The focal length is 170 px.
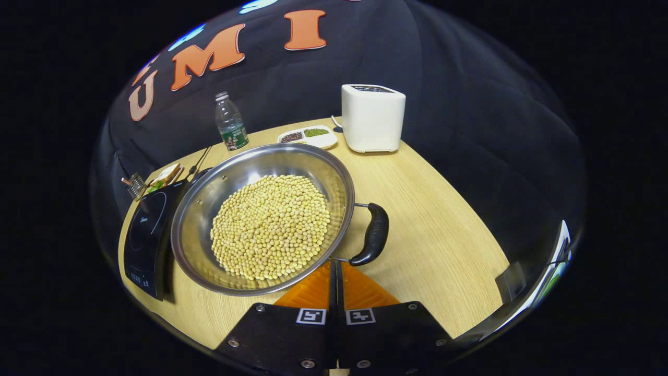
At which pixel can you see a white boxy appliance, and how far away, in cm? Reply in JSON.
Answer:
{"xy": [372, 117], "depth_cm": 29.4}

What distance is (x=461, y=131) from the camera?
54.8 centimetres

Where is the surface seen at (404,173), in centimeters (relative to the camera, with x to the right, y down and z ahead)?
(13.8, -4.3, 31.2)

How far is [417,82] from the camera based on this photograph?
540mm

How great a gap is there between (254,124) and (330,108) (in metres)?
0.315

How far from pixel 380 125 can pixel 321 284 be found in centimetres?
32.2

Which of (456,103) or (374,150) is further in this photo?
(456,103)

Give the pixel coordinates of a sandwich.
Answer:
(165, 176)

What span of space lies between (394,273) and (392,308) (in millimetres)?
119

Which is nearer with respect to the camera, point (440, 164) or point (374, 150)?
point (374, 150)

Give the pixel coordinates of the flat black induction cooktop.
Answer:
(147,230)

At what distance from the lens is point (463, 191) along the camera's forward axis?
66.3 centimetres

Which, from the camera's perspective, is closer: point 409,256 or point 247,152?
point 409,256

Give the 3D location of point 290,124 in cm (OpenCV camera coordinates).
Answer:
(-16.3, -28.2, 55.5)

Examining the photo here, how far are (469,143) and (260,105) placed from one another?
2.963 feet

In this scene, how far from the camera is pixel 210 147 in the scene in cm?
50.0

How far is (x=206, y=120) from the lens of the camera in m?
0.454

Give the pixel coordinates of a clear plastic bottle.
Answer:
[231,123]

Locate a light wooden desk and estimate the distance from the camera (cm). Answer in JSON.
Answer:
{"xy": [433, 224], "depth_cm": 21.4}

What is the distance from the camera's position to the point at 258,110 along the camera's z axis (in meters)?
0.522

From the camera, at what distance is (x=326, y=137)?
41.3 cm

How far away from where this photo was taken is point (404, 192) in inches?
10.64
